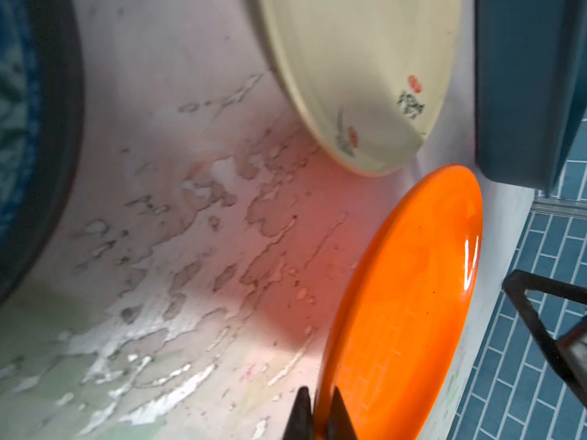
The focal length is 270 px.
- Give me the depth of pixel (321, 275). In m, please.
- 0.157 metres
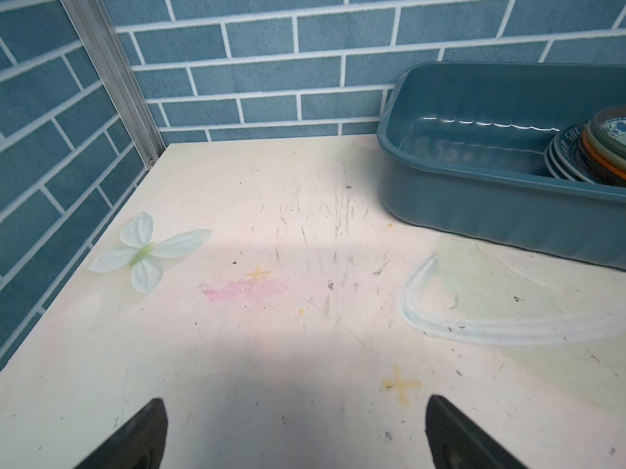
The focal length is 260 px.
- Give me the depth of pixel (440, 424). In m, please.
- 0.082 metres
